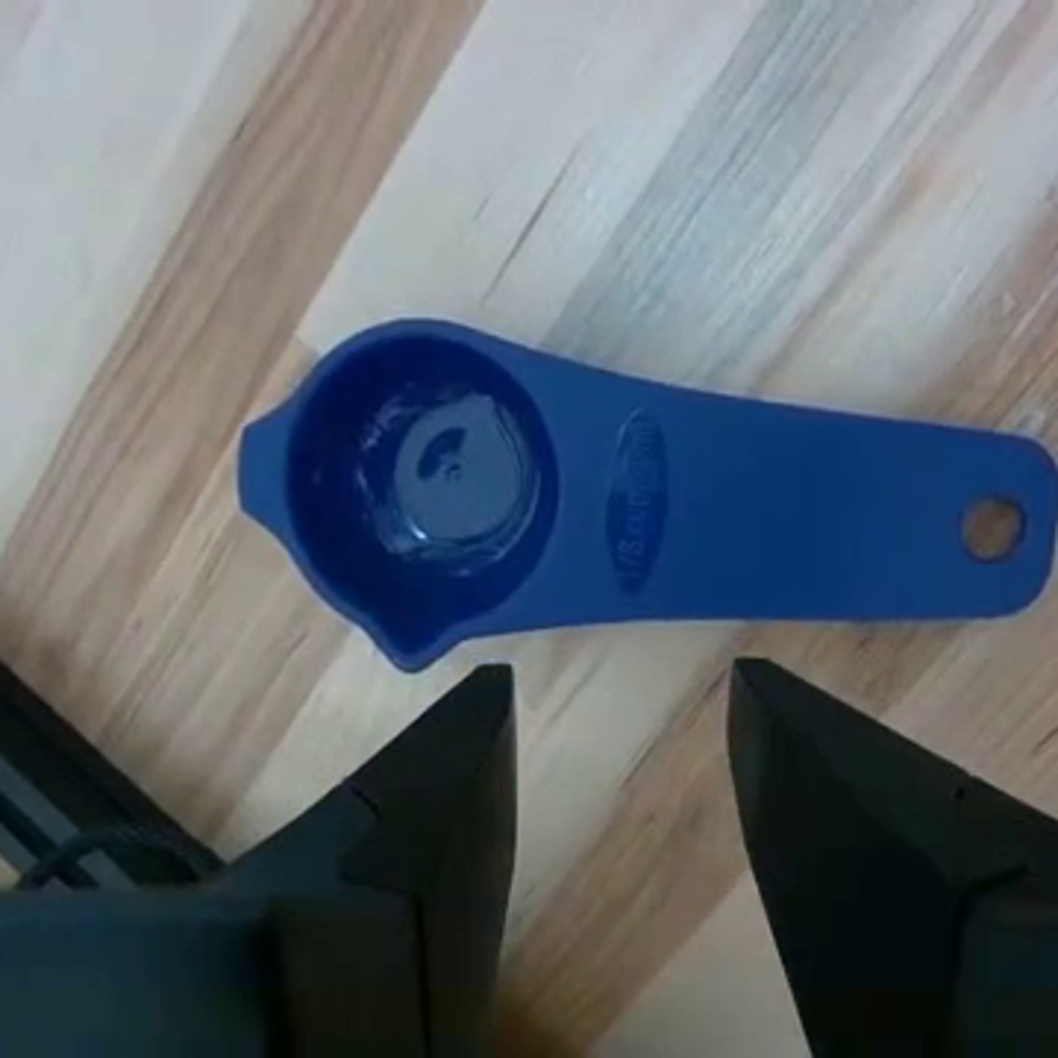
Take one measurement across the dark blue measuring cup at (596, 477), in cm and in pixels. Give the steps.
Actual size: about 12.9 cm
Edges: (245, 510), (1027, 438)
Size in the image = sqrt((1027 - 245)^2 + (510 - 438)^2) = 785 px
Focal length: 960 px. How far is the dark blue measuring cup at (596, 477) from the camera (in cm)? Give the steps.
Distance from the camera = focal length * actual size / size in the image = 960 * 12.9 / 785 = 15.8 cm
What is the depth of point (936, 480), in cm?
14.6
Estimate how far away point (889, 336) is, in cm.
15.6
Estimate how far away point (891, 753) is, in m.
0.079
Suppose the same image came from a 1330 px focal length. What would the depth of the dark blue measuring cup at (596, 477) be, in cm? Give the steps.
Distance from the camera = focal length * actual size / size in the image = 1330 * 12.9 / 785 = 21.9 cm
